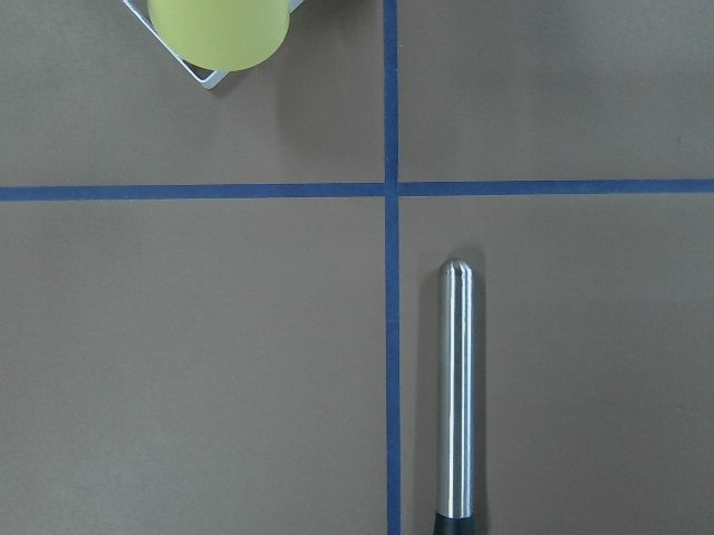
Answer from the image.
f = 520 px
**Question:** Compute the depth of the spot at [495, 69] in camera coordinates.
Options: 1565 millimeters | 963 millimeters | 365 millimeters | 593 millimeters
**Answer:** 365 millimeters

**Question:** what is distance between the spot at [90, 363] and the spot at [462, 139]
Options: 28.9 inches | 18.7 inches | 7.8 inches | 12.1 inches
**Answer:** 12.1 inches

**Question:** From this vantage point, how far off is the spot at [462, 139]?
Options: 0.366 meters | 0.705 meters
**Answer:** 0.366 meters

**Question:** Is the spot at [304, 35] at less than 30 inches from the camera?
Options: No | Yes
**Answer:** Yes

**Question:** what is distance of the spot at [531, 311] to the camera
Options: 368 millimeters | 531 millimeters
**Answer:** 368 millimeters

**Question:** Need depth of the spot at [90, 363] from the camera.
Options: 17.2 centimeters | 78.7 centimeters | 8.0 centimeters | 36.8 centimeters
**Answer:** 36.8 centimeters

